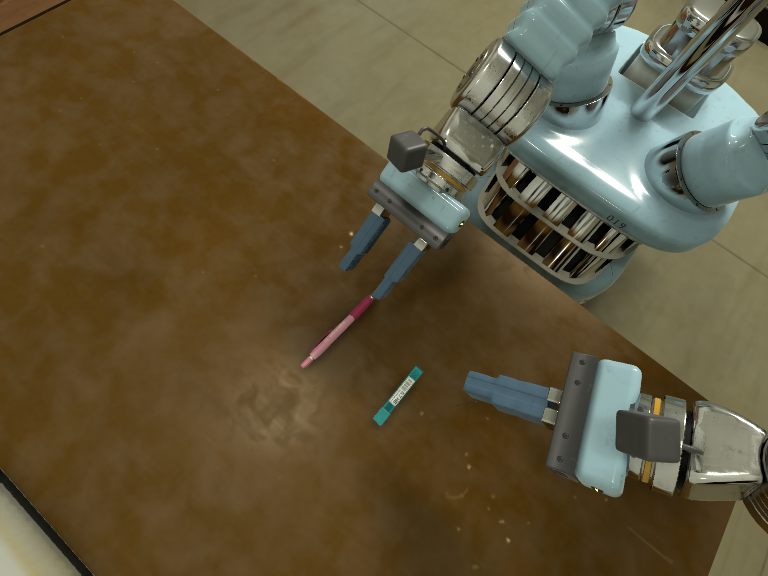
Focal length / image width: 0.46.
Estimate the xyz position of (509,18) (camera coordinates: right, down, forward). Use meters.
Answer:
(0.477, -1.025, 1.409)

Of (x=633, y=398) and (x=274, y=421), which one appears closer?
(x=633, y=398)

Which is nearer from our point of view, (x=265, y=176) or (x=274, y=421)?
(x=274, y=421)

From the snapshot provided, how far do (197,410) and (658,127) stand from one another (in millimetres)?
975

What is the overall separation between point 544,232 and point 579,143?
19.7cm

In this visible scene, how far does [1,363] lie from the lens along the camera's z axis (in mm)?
426

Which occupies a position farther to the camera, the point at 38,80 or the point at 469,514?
the point at 38,80

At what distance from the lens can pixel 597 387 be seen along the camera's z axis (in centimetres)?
29.1

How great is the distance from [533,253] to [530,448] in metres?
0.531

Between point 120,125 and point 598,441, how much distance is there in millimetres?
710

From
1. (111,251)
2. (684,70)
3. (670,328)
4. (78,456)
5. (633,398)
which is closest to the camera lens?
(633,398)

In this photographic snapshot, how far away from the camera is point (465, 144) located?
34.4 centimetres

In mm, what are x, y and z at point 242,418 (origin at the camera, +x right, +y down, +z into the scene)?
(-165, 152, 431)

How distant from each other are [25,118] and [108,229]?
0.765 feet

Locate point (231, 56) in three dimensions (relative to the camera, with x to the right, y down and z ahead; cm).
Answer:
(-25.4, -38.5, 61.7)

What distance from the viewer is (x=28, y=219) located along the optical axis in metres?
0.488

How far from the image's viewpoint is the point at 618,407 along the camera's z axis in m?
0.277

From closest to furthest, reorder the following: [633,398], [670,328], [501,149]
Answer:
[633,398], [501,149], [670,328]

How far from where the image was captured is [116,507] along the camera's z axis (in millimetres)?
390

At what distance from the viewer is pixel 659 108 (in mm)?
735

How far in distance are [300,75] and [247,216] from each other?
0.918m

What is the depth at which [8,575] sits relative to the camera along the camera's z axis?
32.3 cm

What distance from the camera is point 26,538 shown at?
36.5cm
